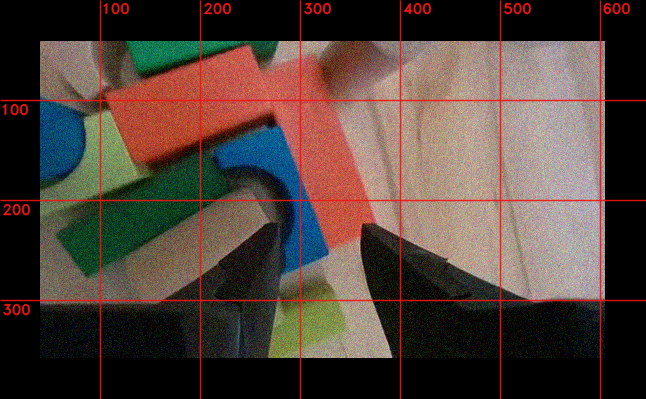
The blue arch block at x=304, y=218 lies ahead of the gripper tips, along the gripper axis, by 1.3 inches.
